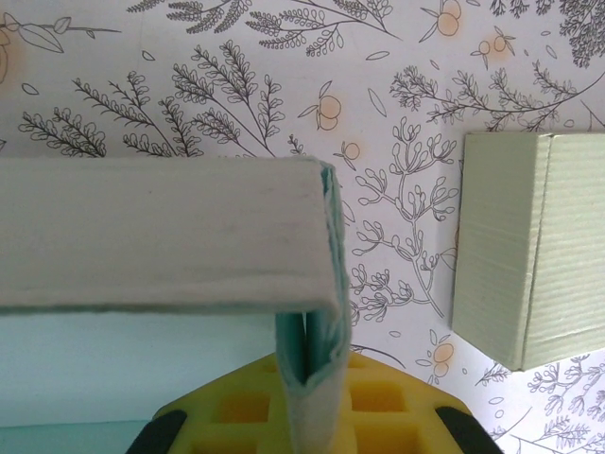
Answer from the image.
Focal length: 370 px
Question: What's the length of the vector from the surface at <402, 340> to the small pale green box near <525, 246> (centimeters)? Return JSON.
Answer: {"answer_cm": 7.6}

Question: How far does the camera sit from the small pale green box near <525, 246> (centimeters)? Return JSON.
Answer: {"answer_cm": 14.4}

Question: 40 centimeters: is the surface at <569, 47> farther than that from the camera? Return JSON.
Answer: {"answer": false}

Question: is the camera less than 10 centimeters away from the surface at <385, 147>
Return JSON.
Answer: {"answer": false}

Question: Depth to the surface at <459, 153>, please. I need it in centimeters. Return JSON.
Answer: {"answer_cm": 17.5}

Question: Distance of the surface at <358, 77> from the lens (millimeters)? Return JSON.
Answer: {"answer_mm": 151}

